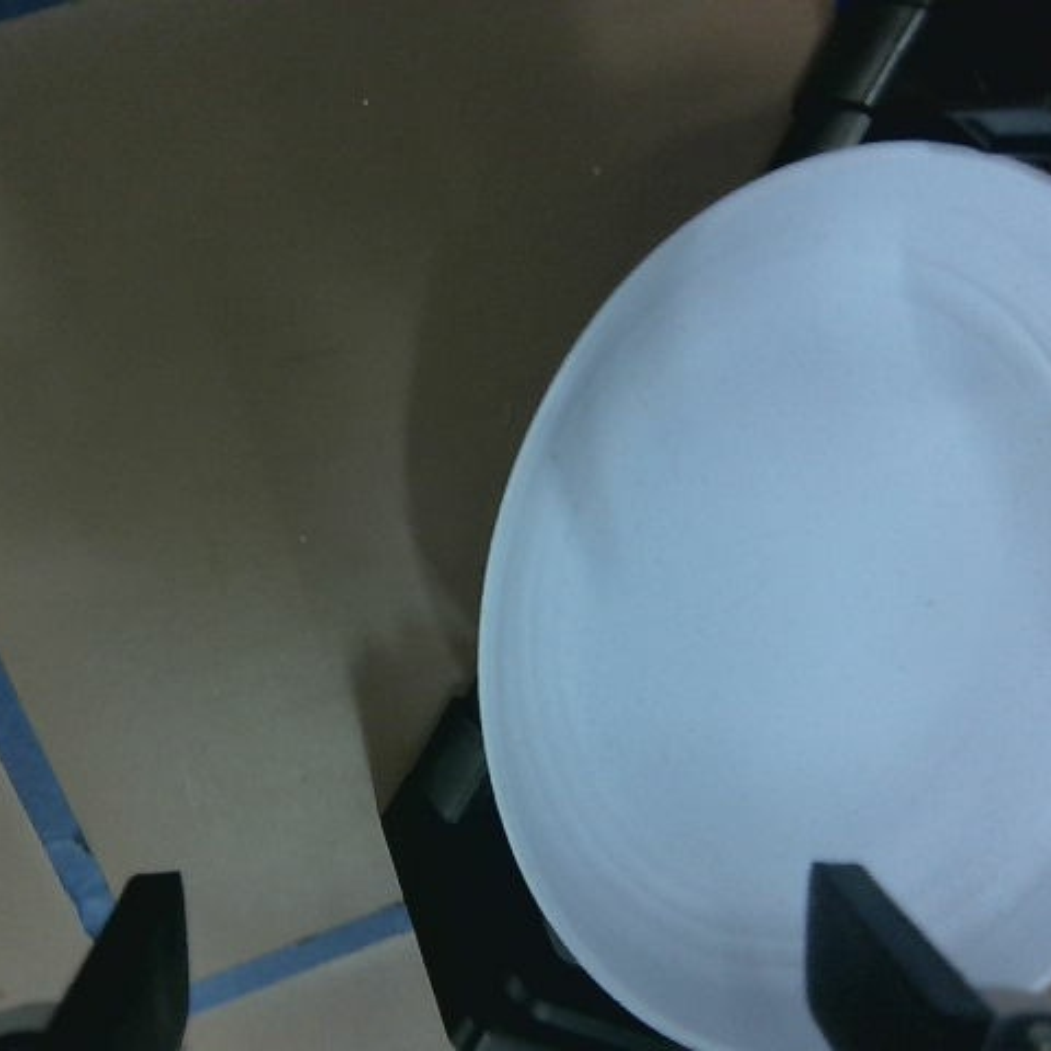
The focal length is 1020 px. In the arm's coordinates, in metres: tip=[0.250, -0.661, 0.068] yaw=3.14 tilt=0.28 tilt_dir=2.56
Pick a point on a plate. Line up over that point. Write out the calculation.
Plate: at (793, 625)
Where the gripper would land: (367, 661)
Offset right in the image ≈ 0.102 m
Offset up in the image ≈ 0.007 m
Image right, in the arm's axes = (cos(yaw), sin(yaw)) = (cos(3.14), sin(3.14)) = (-1.000, 0.002)
Image up, in the arm's axes = (-sin(yaw), cos(yaw)) = (-0.002, -1.000)
Move = offset right × image right + offset up × image up = 0.102 × (-1.000, 0.002) + 0.007 × (-0.002, -1.000) = (-0.102, -0.007) m
Target = tip + move = (0.250, -0.661) + (-0.102, -0.007) = (0.148, -0.668) m
Length of the move = √((-0.102)² + (-0.007)²) = 0.102 m
Lined up before the move (within 0.02 m)? 0.102 ≥ 0.02, so no
